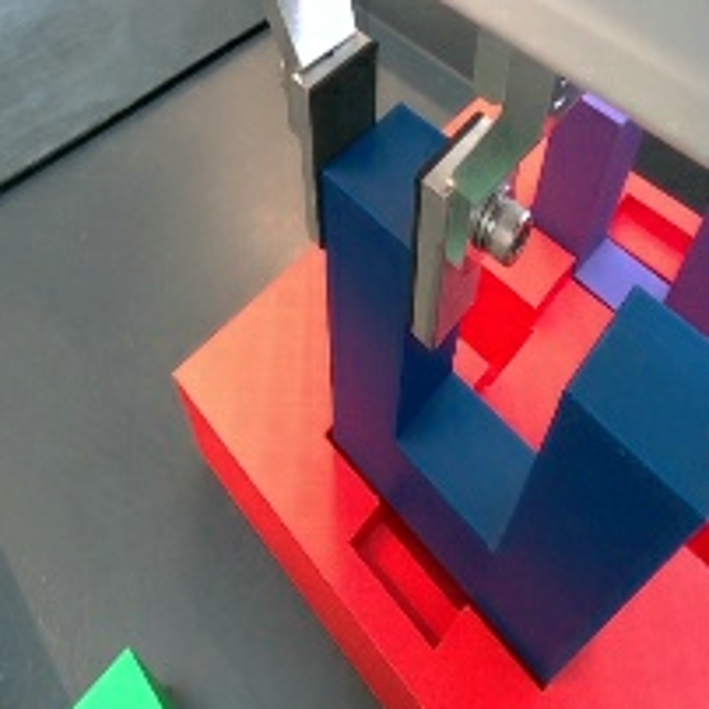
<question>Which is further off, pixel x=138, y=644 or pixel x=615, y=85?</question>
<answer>pixel x=138, y=644</answer>
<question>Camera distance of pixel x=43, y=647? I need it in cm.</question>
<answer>23.4</answer>
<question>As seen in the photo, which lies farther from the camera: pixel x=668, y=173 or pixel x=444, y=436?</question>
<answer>pixel x=668, y=173</answer>
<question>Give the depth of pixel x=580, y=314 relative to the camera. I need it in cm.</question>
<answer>25.8</answer>
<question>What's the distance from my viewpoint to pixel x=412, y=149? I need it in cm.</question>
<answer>14.4</answer>
